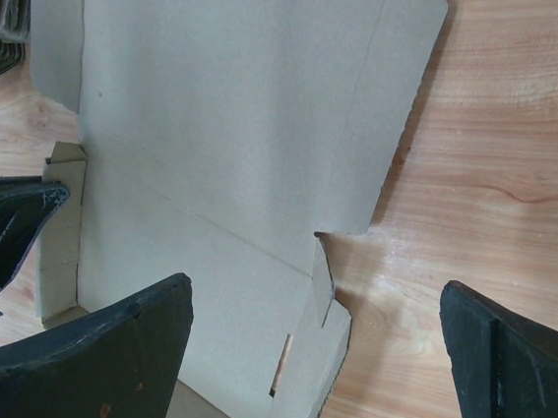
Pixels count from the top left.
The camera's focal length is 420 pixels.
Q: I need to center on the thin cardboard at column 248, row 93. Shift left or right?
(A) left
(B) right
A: (A)
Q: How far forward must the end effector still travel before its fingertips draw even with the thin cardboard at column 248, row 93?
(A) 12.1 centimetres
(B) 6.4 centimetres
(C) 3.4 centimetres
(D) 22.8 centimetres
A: (A)
